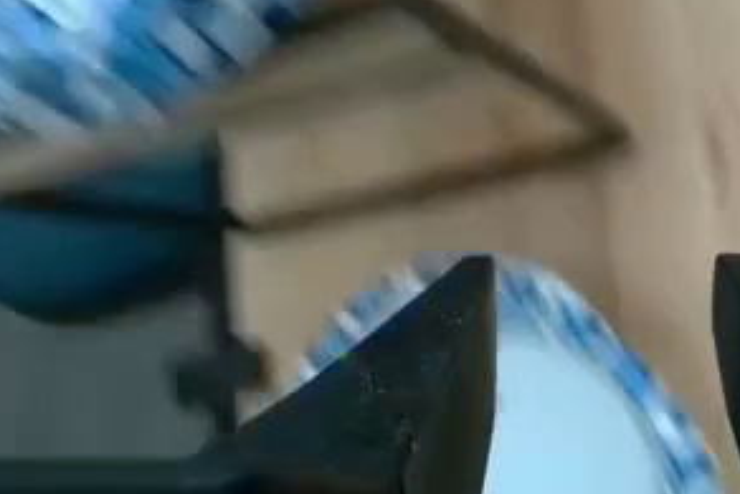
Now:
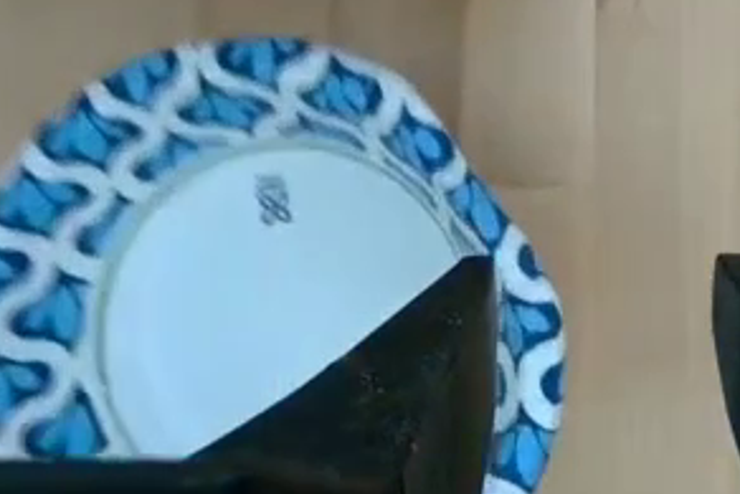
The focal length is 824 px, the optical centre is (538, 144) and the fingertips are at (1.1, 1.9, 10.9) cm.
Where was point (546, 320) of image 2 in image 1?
[700, 468]
